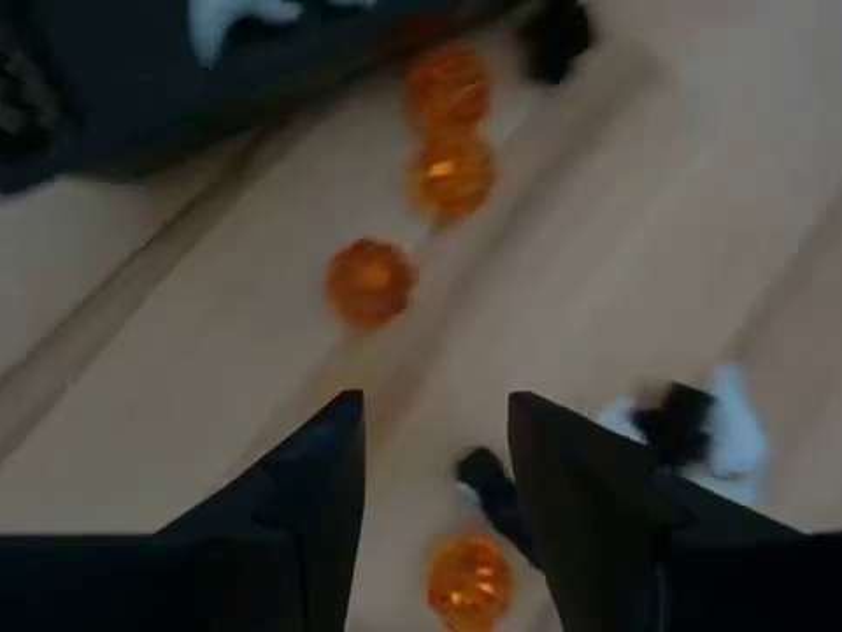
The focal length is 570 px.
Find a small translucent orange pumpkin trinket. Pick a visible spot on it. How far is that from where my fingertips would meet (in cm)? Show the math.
Where the fingertips would meet: at (448, 421), depth: about 11.0 cm
Small translucent orange pumpkin trinket: at (470, 573), depth: about 15.0 cm
Forward = object depth - fingertip depth = 15.0 - 11.0 = 4.0 cm
Right of the fingertips: about 1.0 cm
Down from the fingertips: about 4.8 cm
Straight-line distance = sqrt(forward^2 + right^2 + down^2) = sqrt(4.0^2 + 1.0^2 + 4.8^2) = 6.3 cm
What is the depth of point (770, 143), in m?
0.179
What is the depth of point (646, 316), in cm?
16.8
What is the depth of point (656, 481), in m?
0.070
